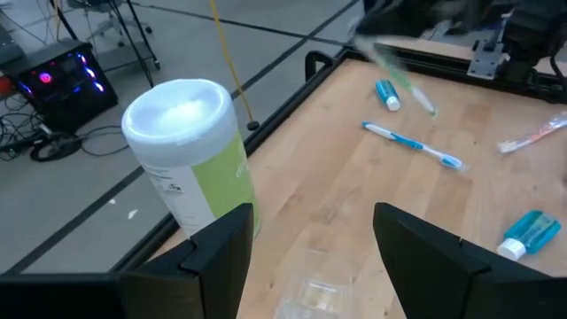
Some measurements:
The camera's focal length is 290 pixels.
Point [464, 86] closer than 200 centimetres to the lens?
yes

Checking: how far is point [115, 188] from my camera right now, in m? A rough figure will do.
1.66 metres or so.

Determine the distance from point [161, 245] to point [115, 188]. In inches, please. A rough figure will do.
Around 59 inches, point to point.

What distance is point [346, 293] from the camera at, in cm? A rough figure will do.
Looks like 35 centimetres.

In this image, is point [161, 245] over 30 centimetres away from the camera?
yes

